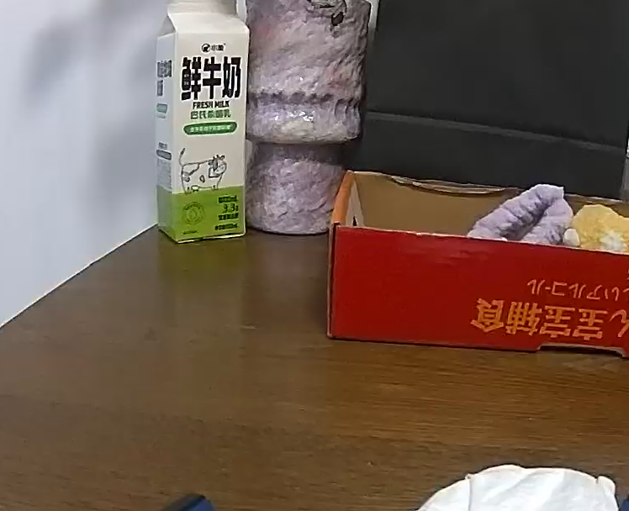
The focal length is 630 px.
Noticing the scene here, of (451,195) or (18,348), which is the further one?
(451,195)

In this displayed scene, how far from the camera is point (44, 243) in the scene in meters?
0.811

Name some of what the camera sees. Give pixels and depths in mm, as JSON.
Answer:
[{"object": "milk carton", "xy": [203, 120], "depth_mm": 568}, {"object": "black paper bag", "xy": [504, 54], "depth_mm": 553}]

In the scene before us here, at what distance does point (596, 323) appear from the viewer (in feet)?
1.184

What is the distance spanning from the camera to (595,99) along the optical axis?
1.777ft

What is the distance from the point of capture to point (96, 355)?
353mm

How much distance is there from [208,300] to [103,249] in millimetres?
409

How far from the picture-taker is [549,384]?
13.09 inches

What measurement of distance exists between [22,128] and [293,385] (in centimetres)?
63.9

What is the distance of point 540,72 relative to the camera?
548 mm

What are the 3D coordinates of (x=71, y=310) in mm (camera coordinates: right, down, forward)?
(-173, 34, 420)

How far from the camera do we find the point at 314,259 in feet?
1.799

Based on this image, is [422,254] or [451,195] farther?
[451,195]

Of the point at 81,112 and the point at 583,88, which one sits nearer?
the point at 583,88

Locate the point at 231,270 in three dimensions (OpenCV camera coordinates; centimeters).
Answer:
(-6.8, 1.1, 51.6)

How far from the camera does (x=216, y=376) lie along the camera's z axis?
1.089ft

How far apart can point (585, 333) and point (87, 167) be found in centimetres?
64.0

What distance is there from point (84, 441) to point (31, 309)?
18.8cm
